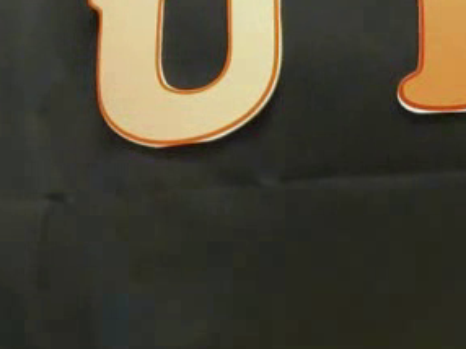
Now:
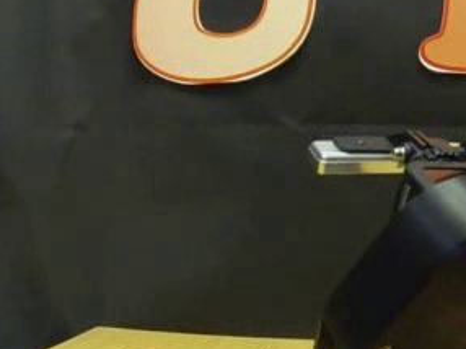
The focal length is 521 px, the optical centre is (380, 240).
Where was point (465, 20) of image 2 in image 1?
[443, 52]
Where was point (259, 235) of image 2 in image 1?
[250, 301]
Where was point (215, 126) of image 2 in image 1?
[191, 189]
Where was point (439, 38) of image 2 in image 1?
[417, 75]
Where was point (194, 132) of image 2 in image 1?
[170, 197]
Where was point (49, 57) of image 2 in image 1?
[15, 126]
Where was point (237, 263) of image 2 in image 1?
[229, 331]
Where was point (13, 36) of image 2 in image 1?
out of view
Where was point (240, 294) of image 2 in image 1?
out of view
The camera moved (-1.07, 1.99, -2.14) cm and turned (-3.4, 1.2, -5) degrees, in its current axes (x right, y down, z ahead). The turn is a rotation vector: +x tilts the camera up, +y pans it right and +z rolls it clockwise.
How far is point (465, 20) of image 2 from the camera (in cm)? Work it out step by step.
In image 1: (443, 52)
Lens distortion: too large to triangulate
Depth ≈ 30.1 cm
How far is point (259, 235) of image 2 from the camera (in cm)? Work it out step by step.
In image 1: (250, 301)
Lens distortion: too large to triangulate
Depth ≈ 32.8 cm
